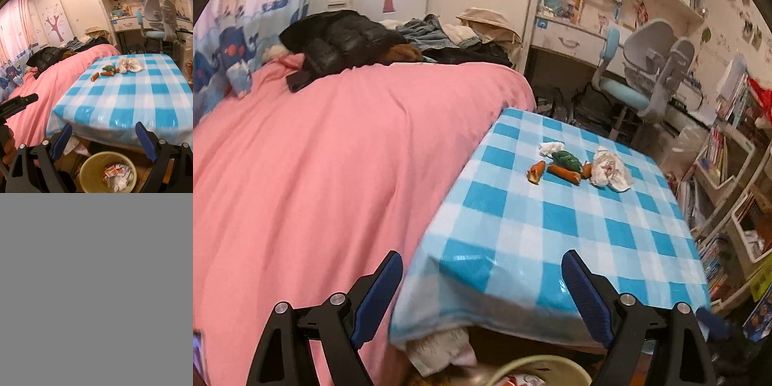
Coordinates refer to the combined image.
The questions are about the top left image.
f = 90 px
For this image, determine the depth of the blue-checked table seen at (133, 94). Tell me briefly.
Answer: About 25.4 centimeters.
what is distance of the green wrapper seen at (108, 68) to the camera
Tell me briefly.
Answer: 39.7 centimeters, roughly.
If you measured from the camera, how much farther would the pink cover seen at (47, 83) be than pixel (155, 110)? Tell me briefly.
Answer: It's 28.0 centimeters farther away.
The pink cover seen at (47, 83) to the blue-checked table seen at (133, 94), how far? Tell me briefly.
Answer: That's roughly 45.0 centimeters.
